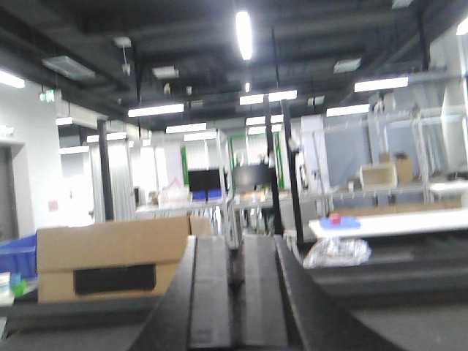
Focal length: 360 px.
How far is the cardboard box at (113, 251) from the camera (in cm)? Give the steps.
Physical span ≈ 20.5 cm
Edges: (111, 222), (116, 296)
Apparent span = √((116 − 111)² + (296 − 222)²) = 74 px
Depth = focal length × physical span / apparent span = 360 × 20.5 / 74 = 99.7 cm
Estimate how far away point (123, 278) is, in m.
1.018
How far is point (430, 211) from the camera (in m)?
2.625
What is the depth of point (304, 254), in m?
1.651
